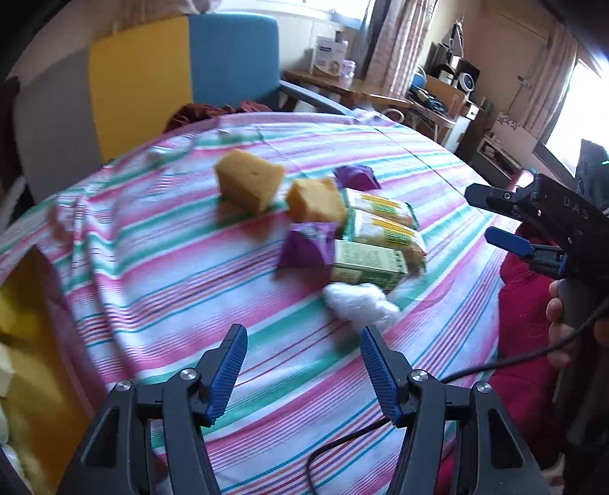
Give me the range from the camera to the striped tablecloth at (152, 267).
202 mm
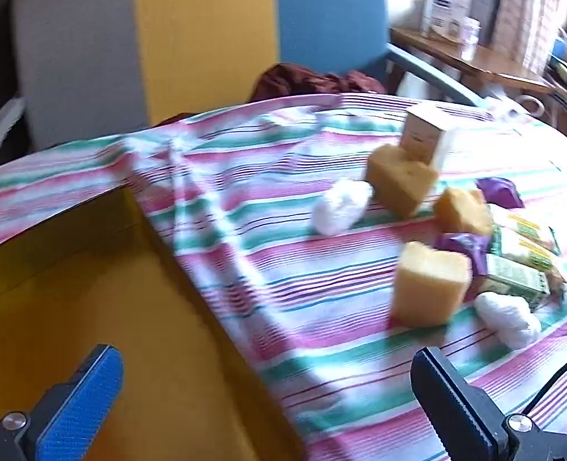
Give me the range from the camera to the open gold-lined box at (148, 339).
248 mm
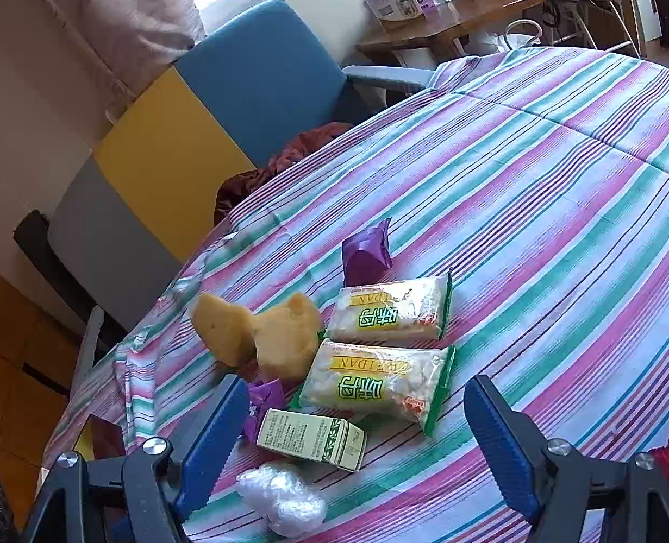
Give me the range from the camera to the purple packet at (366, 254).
288 mm
